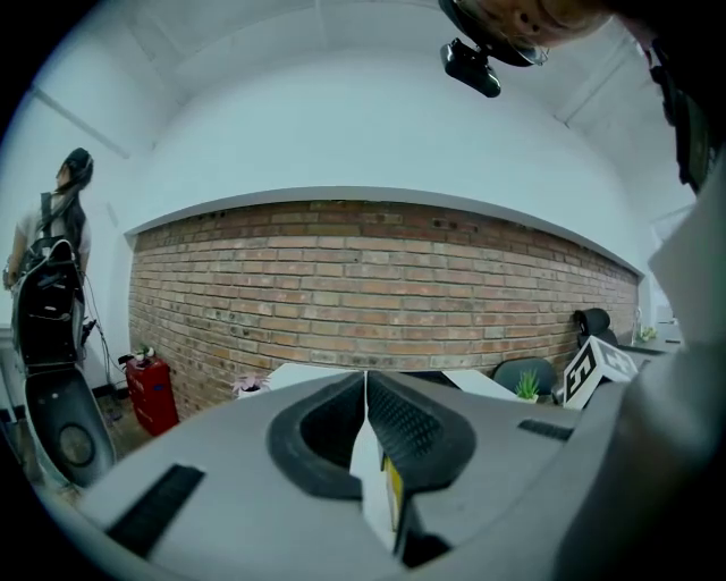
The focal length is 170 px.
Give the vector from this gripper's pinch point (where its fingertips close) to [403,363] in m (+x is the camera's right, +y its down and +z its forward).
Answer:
(0.144, 0.239, 0.523)

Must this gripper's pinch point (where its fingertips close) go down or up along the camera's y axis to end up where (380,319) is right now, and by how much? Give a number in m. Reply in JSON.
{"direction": "down", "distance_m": 0.062}

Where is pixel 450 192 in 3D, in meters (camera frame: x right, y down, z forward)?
(0.315, -0.356, 0.539)

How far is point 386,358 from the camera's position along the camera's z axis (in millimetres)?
637

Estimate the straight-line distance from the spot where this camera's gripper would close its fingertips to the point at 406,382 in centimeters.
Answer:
2.6

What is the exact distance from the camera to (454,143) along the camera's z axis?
55.4 cm

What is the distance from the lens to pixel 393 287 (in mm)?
659

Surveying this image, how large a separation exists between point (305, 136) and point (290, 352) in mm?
917

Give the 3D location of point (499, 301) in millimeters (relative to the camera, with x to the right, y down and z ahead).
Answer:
(599, 53, 645)

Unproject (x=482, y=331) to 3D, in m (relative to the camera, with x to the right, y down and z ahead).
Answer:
(0.503, 0.182, 0.636)

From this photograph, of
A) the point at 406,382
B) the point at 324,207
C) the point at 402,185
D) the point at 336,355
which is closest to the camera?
the point at 406,382

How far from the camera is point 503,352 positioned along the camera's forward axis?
0.625 m

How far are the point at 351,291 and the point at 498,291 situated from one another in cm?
64.7

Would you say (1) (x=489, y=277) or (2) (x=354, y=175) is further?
(1) (x=489, y=277)

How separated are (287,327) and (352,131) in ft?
2.833

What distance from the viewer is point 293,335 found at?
65.2 cm

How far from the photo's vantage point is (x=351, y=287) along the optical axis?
662 mm

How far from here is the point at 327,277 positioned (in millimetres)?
667

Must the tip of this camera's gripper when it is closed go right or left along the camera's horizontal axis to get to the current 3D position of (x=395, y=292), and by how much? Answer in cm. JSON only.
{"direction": "right", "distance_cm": 11.1}

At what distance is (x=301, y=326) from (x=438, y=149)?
91.5 centimetres

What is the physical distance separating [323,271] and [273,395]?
2.042 ft

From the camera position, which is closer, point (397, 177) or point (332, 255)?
point (397, 177)

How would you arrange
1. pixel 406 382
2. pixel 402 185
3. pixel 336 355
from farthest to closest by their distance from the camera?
pixel 336 355
pixel 402 185
pixel 406 382

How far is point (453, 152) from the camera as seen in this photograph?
1.805ft

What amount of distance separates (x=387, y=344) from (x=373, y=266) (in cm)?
31.0

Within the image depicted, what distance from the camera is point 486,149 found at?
1.811 ft

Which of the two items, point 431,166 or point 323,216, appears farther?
point 323,216
